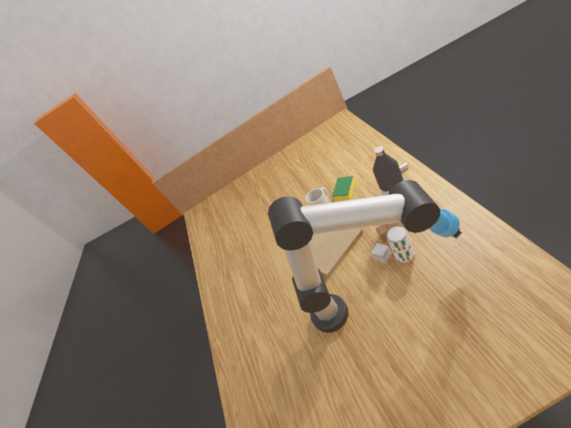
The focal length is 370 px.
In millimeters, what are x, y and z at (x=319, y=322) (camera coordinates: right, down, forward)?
(111, 354, 1202)

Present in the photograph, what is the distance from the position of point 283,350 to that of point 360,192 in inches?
28.47

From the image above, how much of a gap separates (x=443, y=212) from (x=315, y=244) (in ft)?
1.801

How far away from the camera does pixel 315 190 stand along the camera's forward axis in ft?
5.081

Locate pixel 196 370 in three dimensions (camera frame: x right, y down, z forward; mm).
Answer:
(-570, 1005, 2356)

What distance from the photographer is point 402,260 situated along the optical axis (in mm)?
1236

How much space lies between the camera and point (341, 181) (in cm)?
160.8

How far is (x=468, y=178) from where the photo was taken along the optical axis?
2396mm

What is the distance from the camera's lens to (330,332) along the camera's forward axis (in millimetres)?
1191

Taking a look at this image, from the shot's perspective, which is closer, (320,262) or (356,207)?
(356,207)

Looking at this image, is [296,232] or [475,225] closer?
[296,232]

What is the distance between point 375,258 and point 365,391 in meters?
0.442

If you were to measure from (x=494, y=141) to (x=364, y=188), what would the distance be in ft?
4.873

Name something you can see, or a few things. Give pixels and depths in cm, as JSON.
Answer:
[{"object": "box", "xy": [332, 248], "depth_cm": 139.9}, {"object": "block", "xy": [382, 232], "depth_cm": 131.0}, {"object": "cube", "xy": [381, 252], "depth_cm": 126.0}, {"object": "sponge", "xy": [344, 188], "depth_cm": 156.9}]

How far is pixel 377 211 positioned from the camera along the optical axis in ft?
3.020

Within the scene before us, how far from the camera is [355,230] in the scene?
1.407m

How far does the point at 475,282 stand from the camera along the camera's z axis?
1095 millimetres

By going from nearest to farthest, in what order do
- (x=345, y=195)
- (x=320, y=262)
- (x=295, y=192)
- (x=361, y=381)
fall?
(x=361, y=381), (x=320, y=262), (x=345, y=195), (x=295, y=192)
